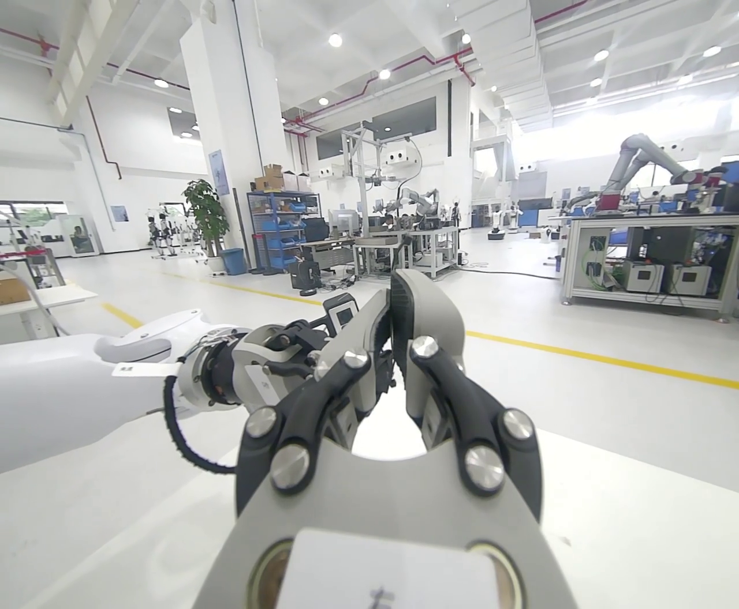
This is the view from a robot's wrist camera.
is the camera less than 37 feet away from the point at column 130, row 122
Return a boolean.
True

Please tell me the depth of the potted plant @ column 203, row 210 as seen from the camera. Report lengths in feet.
13.6 feet

Pick the farther one: the point at column 336, row 105 or the point at column 414, row 36.
The point at column 336, row 105

